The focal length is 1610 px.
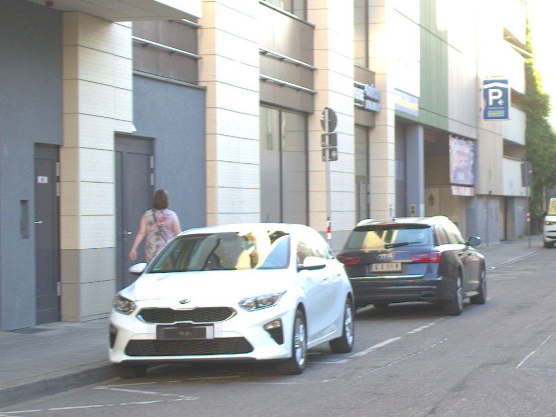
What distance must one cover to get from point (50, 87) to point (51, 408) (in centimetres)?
754

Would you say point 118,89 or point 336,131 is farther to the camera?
point 336,131

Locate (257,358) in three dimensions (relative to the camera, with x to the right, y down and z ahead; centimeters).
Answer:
(-18, 133, 1433)

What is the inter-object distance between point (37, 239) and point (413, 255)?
6161mm

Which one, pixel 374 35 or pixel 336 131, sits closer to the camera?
pixel 336 131

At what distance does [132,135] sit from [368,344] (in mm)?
5664

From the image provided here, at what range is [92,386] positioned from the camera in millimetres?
14580

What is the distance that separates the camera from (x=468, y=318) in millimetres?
22287

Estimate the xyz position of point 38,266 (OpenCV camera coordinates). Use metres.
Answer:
(-2.85, 0.68, 19.08)

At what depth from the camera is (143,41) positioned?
869 inches

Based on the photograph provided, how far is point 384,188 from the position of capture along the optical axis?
40574 millimetres

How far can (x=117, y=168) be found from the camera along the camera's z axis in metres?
21.0

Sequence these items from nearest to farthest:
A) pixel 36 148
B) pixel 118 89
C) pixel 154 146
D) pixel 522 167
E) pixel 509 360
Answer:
pixel 509 360 < pixel 36 148 < pixel 118 89 < pixel 154 146 < pixel 522 167

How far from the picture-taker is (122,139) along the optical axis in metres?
21.2

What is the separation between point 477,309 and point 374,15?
57.7 feet

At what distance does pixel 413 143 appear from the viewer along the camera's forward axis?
152ft

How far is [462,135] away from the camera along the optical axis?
56.2 m

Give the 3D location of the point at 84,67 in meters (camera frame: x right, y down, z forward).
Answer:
(-2.43, -1.76, 20.25)

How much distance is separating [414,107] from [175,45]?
801 inches

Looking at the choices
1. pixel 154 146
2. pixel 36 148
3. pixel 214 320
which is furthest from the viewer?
pixel 154 146

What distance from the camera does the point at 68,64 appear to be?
20.0m

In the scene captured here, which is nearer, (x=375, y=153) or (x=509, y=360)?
(x=509, y=360)

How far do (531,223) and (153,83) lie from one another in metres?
51.3
